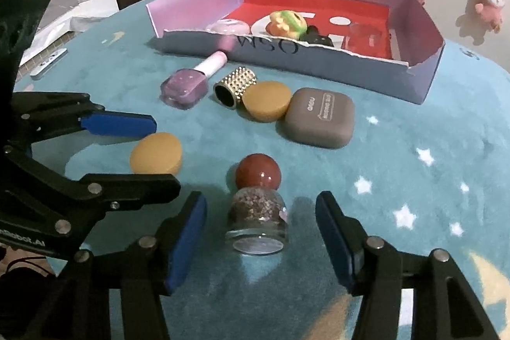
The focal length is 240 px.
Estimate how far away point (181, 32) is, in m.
0.232
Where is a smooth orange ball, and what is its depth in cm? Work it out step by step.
Position in the image: (258, 170)
Edge pixels: (235, 171), (280, 171)
Apparent size = 280 − 235 = 45 px
True size ≈ 2.5 cm
Distance = focal length × true size / apparent size = 240 × 2.5 / 45 = 13.3 cm
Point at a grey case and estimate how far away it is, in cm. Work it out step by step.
Position in the image: (318, 117)
Edge pixels: (286, 112), (353, 124)
Apparent size = √((353 − 286)² + (124 − 112)²) = 68 px
True size ≈ 4.8 cm
Distance = focal length × true size / apparent size = 240 × 4.8 / 68 = 16.9 cm
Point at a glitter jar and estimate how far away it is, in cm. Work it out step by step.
Position in the image: (258, 214)
Edge pixels: (228, 219), (287, 222)
Apparent size = √((287 − 228)² + (222 − 219)²) = 59 px
True size ≈ 2.7 cm
Distance = focal length × true size / apparent size = 240 × 2.7 / 59 = 11.0 cm
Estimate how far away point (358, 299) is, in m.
0.093
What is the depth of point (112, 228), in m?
0.126
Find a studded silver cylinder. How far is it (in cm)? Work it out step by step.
Position in the image: (230, 89)
Edge pixels: (219, 101), (251, 70)
Apparent size = √((251 − 219)² + (101 − 70)²) = 45 px
True size ≈ 3.7 cm
Distance = focal length × true size / apparent size = 240 × 3.7 / 45 = 19.7 cm
